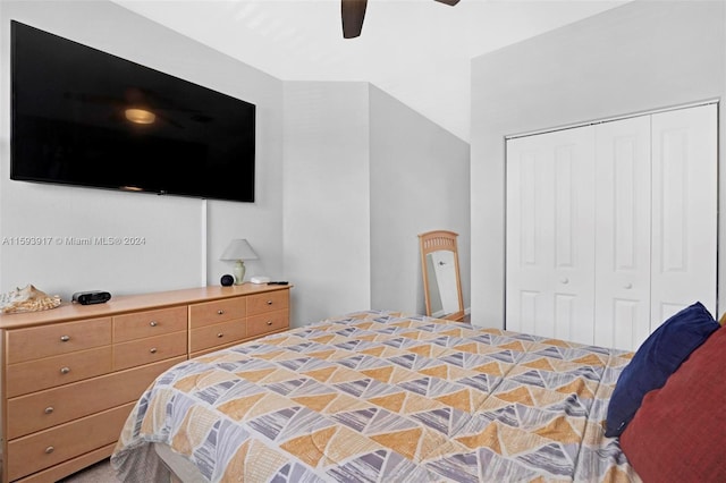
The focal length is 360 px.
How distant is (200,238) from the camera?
296cm

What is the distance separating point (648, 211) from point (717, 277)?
0.53 meters

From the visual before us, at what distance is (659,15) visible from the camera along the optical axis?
2.35m

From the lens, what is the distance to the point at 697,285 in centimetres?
223

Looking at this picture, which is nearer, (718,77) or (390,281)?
(718,77)

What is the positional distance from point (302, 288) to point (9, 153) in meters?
2.41

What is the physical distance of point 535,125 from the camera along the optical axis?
2.87 metres

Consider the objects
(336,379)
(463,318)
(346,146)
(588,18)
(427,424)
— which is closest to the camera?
(427,424)

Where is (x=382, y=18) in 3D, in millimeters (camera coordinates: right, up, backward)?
(145, 1626, -2604)

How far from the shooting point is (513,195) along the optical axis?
302cm

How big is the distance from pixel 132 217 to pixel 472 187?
2.74m

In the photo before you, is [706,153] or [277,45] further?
[277,45]

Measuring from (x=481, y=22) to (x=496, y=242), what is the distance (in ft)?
5.65

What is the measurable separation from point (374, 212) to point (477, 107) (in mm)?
1409

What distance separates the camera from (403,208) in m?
4.35

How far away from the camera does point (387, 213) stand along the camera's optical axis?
4.05 meters

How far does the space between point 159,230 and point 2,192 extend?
87 cm

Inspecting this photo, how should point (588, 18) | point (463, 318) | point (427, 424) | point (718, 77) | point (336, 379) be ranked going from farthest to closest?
1. point (463, 318)
2. point (588, 18)
3. point (718, 77)
4. point (336, 379)
5. point (427, 424)

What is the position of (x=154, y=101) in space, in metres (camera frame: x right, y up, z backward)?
(-1.51, 1.02, -2.59)

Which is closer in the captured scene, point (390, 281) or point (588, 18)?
point (588, 18)

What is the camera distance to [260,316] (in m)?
2.81

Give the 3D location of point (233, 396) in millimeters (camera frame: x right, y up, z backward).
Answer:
(-427, -509, -1174)

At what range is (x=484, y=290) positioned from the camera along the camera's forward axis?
10.4ft
